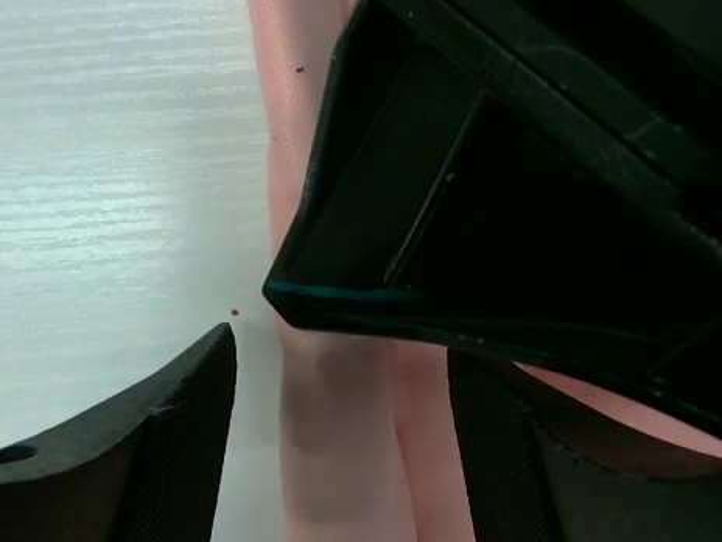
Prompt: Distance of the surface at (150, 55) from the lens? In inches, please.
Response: 5.4 inches.

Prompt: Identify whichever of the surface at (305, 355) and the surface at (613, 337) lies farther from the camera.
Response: The surface at (305, 355).

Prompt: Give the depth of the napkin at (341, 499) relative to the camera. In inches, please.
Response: 6.7 inches.

